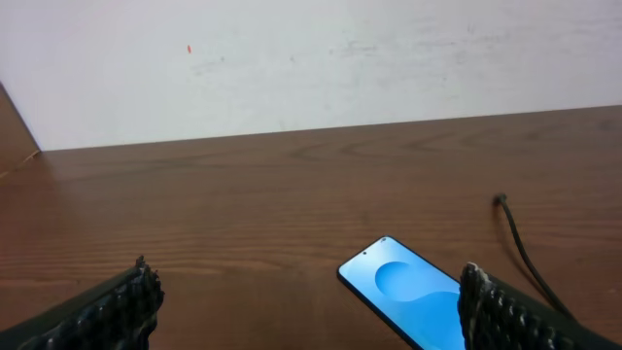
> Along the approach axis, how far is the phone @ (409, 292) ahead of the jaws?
Approx. 13.2 cm
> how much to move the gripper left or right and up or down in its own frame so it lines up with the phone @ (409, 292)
Right 8.4 cm and down 14.1 cm
